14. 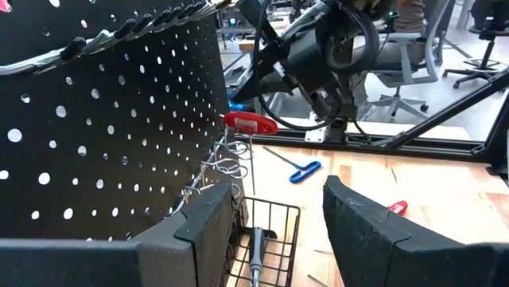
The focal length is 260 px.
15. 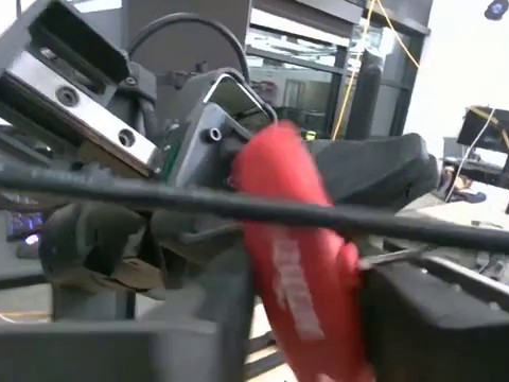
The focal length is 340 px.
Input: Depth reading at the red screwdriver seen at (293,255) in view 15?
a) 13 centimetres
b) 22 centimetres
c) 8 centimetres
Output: c
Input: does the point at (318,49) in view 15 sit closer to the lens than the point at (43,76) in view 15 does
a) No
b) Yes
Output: a
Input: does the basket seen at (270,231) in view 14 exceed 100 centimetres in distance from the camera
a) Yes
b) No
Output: b
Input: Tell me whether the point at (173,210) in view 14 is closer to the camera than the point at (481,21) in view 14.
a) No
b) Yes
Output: b
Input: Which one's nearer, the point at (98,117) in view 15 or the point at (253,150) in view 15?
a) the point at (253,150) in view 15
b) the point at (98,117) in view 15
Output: a
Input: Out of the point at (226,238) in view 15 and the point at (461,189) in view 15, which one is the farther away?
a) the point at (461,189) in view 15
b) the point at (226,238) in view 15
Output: a
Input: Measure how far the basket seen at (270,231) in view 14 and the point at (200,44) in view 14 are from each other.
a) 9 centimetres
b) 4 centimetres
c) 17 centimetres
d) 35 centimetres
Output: d
